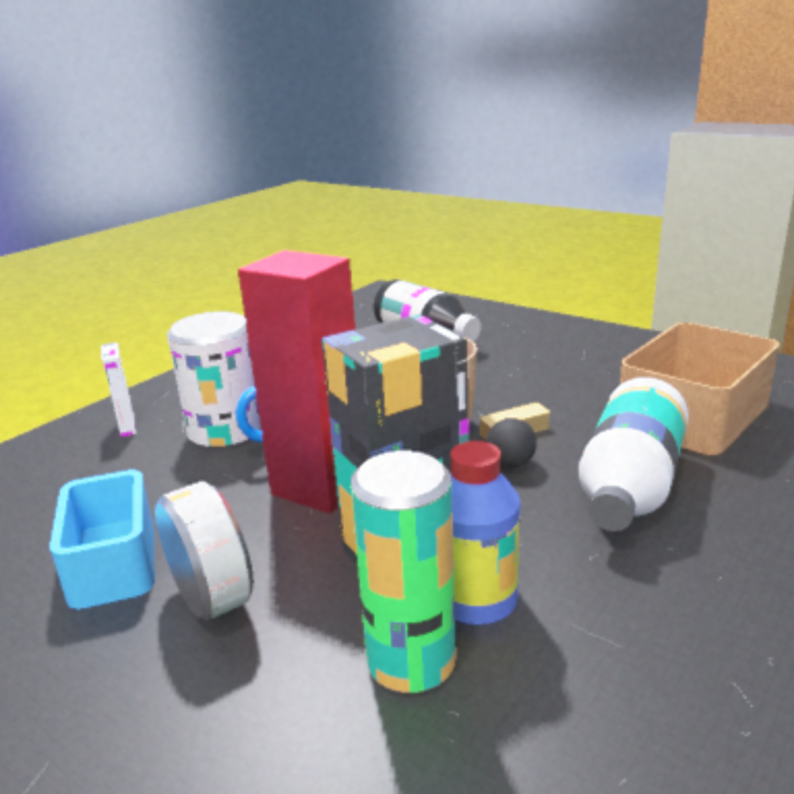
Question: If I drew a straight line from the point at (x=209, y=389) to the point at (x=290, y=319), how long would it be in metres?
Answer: 0.173 m

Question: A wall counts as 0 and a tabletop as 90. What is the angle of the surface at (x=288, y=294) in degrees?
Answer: 0°

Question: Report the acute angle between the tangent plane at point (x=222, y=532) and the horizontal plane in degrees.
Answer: 46°

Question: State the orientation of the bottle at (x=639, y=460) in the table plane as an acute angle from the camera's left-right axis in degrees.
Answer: 65°

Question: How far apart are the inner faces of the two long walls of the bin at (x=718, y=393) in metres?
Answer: 0.094 m

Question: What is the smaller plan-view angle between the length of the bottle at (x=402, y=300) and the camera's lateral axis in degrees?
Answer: 49°

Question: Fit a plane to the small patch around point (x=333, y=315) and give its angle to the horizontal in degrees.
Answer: 90°

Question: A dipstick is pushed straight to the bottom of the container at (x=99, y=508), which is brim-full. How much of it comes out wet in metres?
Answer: 0.040 m

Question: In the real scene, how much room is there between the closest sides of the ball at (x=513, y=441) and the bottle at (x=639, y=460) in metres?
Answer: 0.046 m

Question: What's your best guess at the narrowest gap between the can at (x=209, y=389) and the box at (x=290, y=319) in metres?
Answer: 0.076 m

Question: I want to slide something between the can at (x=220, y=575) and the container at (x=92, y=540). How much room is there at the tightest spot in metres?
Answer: 0.011 m

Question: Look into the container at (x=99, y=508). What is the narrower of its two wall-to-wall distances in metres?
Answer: 0.047 m

